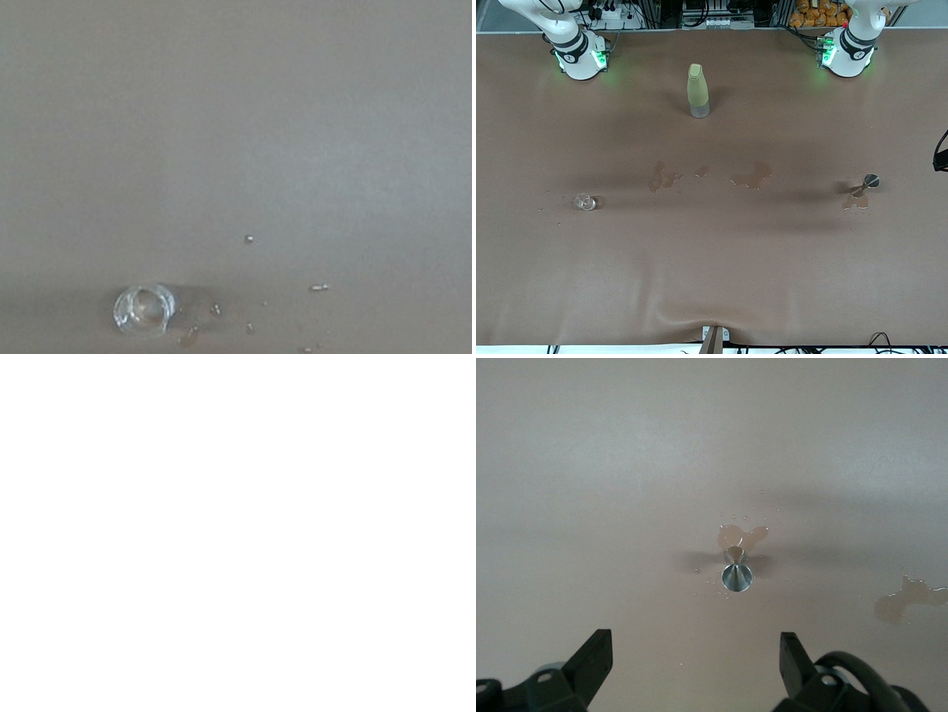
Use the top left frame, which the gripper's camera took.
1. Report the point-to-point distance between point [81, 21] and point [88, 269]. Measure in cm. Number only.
25.4
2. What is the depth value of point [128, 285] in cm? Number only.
63.8
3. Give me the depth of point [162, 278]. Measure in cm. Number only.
63.8
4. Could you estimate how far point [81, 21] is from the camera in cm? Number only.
65.9
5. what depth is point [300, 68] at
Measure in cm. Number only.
64.8
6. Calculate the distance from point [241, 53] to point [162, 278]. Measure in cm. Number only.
24.8
